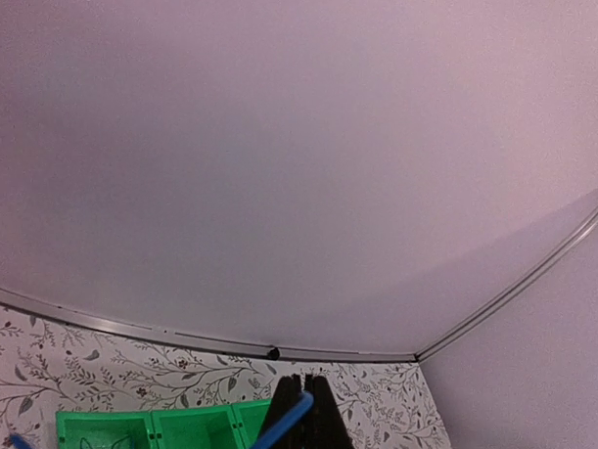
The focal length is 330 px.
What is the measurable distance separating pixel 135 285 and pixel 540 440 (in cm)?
101.7

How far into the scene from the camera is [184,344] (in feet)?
1.788

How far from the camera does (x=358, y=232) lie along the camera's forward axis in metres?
0.460

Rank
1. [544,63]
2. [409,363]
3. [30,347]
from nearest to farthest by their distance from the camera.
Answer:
[544,63] < [30,347] < [409,363]

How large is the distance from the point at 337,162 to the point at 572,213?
2.182 feet

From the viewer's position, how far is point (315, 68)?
0.918 ft

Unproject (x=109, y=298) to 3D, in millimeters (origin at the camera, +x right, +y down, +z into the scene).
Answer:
(-289, 114, 444)

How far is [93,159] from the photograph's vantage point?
11.29 inches

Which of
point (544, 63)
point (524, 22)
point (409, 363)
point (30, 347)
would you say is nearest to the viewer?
point (524, 22)

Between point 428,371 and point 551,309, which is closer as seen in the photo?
point 551,309

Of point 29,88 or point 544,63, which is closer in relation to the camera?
point 29,88

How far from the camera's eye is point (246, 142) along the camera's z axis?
320mm

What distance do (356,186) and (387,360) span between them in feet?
2.175

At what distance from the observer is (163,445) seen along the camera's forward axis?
1.058ft

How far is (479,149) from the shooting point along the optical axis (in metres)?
0.396

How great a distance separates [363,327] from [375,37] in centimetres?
59.8

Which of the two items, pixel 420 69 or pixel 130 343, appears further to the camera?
pixel 130 343

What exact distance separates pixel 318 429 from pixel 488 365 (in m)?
0.987

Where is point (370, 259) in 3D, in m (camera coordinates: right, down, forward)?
(0.113, 0.056, 0.518)

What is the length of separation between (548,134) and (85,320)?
786mm

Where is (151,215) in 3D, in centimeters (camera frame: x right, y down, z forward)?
(-16.8, -1.0, 35.5)

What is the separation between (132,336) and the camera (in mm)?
485

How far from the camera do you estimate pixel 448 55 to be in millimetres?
290
